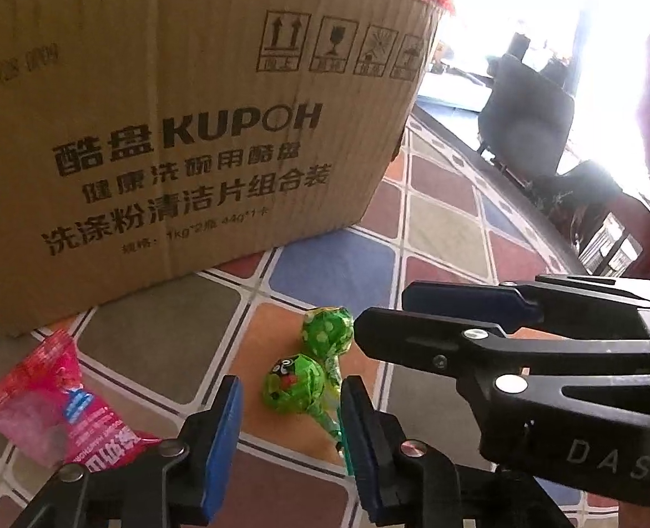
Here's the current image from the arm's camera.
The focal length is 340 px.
Work out how far the pink snack packet at pixel (57, 410) is from the cardboard box at pixel (162, 143).
[a] 17 centimetres [b] 11 centimetres
-> [b] 11 centimetres
Is the cardboard box at pixel (162, 143) more in the foreground than the point at (290, 359)?
[a] No [b] Yes
-> [b] Yes
How far off is the point at (277, 145) from the point at (132, 184)?
[a] 12 centimetres [b] 6 centimetres [c] 9 centimetres [d] 17 centimetres
-> [b] 6 centimetres
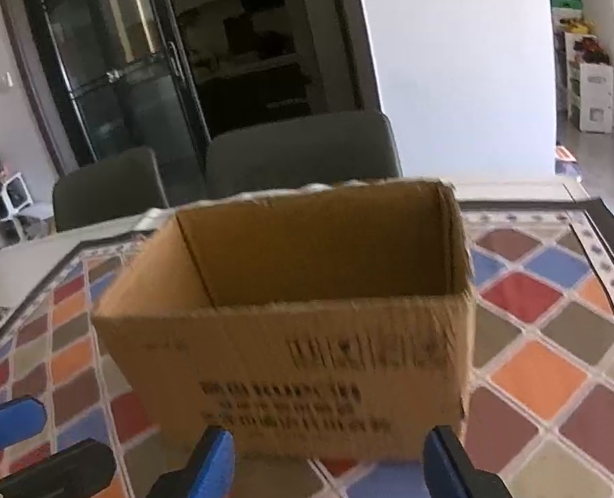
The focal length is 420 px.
Work out how far the point at (599, 327) is from the point at (538, 447).
[a] 29 centimetres [b] 15 centimetres
-> [b] 15 centimetres
Is the point at (6, 106) more in the foreground than the point at (450, 135)?
[a] No [b] Yes
-> [a] No
How far off is the point at (77, 151) from the point at (522, 269)?
[a] 205 centimetres [b] 359 centimetres
-> [a] 205 centimetres
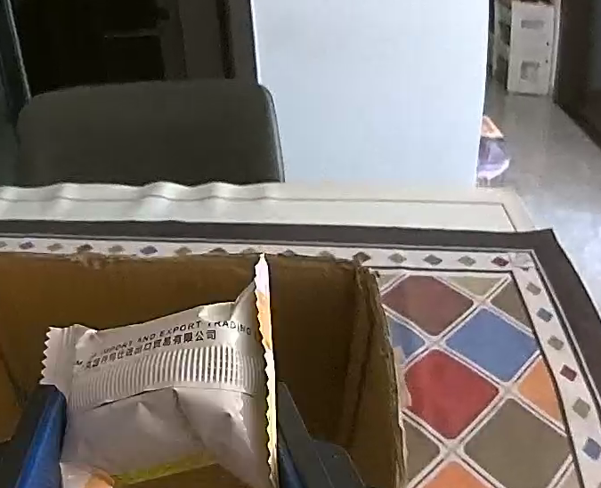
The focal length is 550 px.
Work out how far the point at (559, 203) is from the silver packet at pixel (177, 394).
[a] 51 centimetres [b] 141 centimetres [c] 85 centimetres [d] 235 centimetres
-> [d] 235 centimetres
Is the point at (559, 203) more in the foreground than the point at (273, 390)?
[a] Yes [b] No
-> [b] No
How far off is the point at (93, 425) from the point at (486, 365)?
[a] 79 centimetres [b] 37 centimetres
-> [b] 37 centimetres
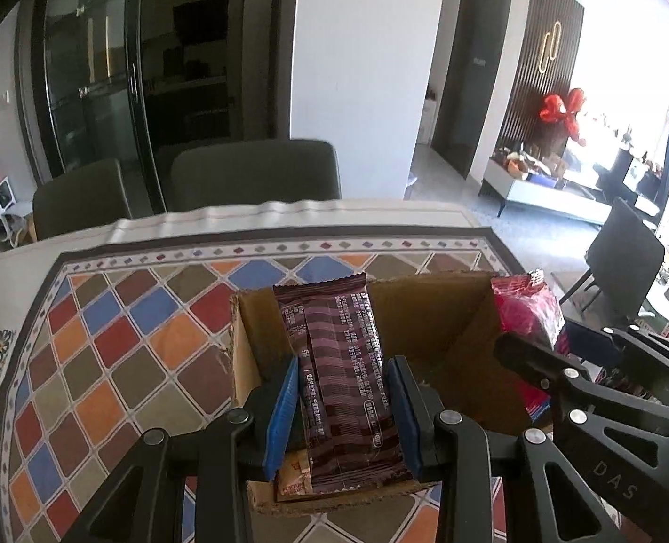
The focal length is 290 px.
Work out how far the purple-brown wrapped bar at pixel (341, 369) is from the cardboard box at pixel (441, 327).
[a] 20 centimetres [b] 11 centimetres
-> [a] 20 centimetres
Is the cardboard box at pixel (441, 327) more in the foreground than the patterned tablecloth at pixel (125, 327)?
[a] No [b] Yes
-> [b] Yes
How far off is the point at (164, 199) from the patterned tablecloth at pixel (125, 327)?
[a] 64 centimetres [b] 132 centimetres [c] 31 centimetres [d] 272 centimetres
-> [b] 132 centimetres
